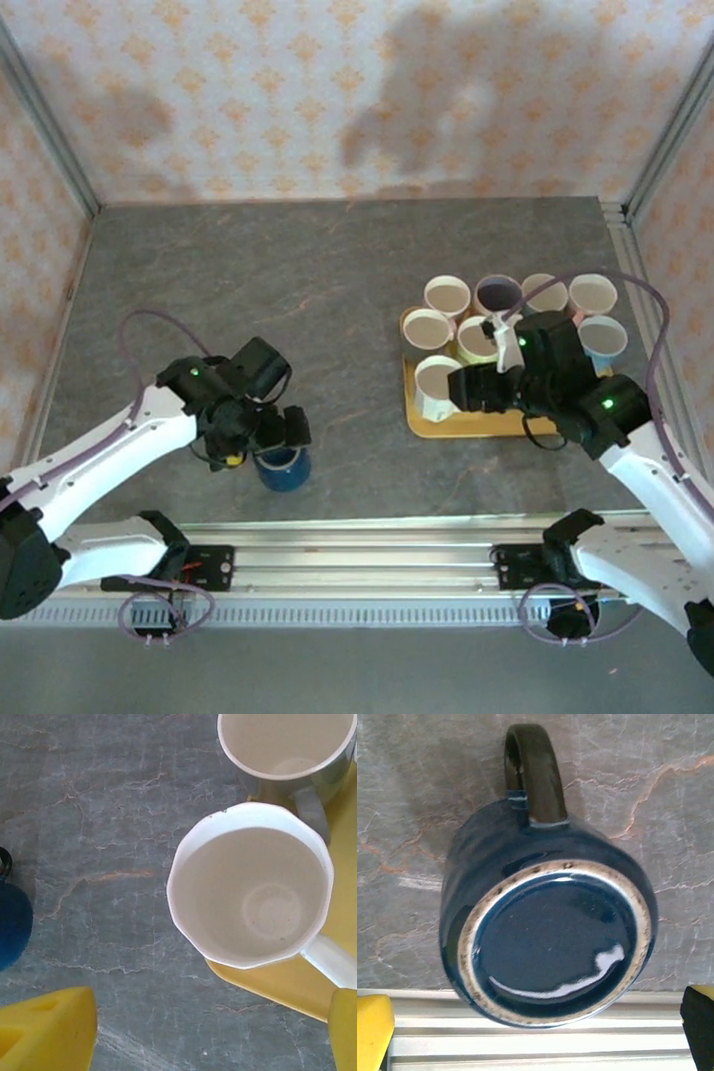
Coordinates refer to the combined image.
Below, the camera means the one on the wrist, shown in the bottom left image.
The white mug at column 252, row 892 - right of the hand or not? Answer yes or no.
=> Yes
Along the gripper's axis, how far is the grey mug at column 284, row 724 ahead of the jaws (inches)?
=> About 8.1 in
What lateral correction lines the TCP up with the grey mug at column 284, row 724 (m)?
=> Right by 0.049 m
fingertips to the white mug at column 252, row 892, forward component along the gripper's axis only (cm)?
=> About 17.9 cm
